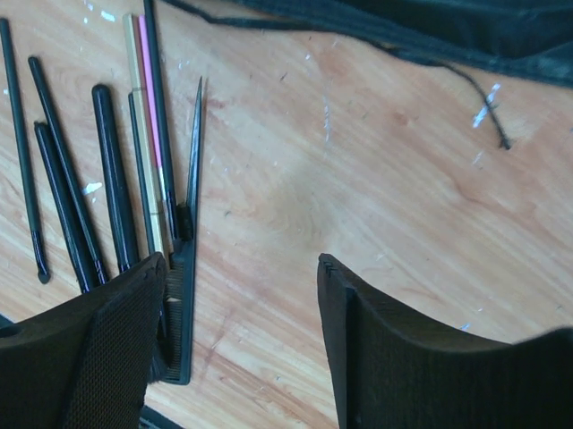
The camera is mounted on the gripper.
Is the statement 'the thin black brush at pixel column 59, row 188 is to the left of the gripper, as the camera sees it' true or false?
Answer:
True
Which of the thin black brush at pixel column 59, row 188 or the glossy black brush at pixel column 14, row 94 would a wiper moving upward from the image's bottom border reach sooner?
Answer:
The thin black brush
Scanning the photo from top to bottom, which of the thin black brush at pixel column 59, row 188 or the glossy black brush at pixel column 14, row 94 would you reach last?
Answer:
The thin black brush
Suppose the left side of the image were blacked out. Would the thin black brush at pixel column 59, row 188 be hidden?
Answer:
Yes
